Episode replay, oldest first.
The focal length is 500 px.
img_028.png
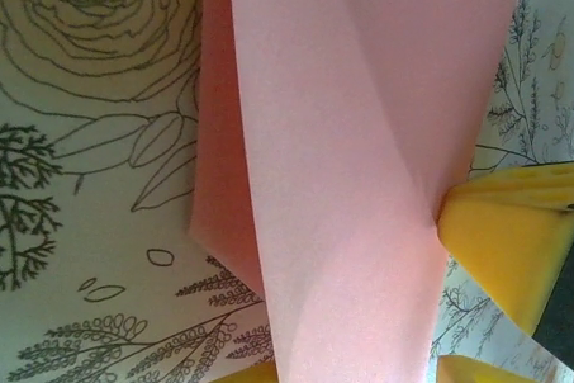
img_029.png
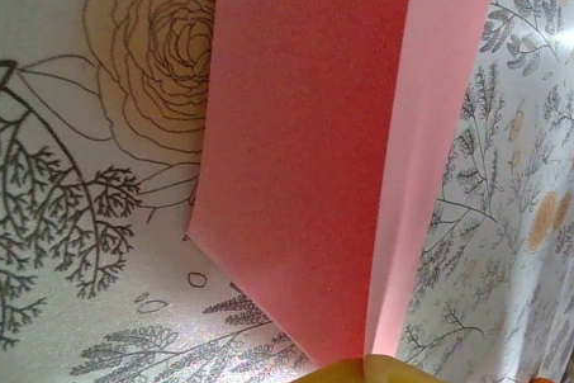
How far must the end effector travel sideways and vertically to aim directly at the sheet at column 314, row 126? Left 0.008 m, up 0.048 m
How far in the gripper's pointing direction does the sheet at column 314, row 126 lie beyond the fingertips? 0.006 m
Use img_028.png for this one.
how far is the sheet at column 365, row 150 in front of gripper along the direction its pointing 0.041 m
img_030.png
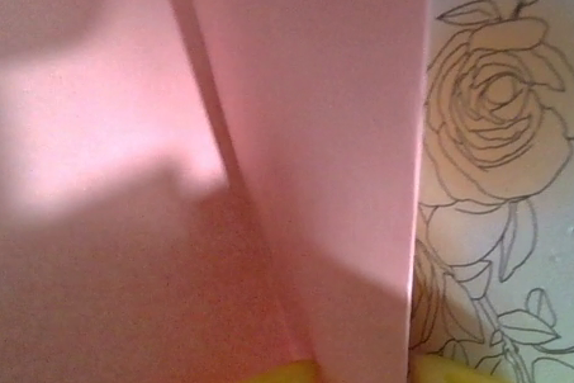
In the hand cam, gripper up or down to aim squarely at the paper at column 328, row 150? Up
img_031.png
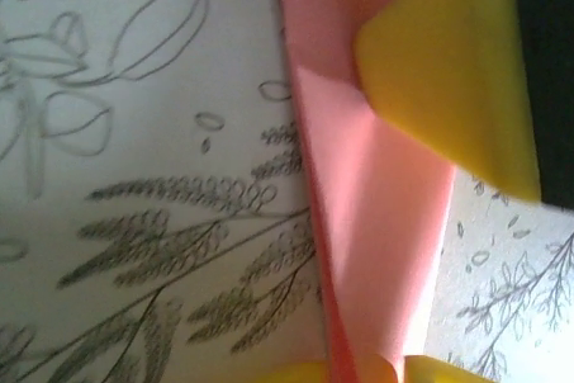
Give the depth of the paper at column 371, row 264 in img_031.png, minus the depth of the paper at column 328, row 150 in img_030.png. 0.020 m
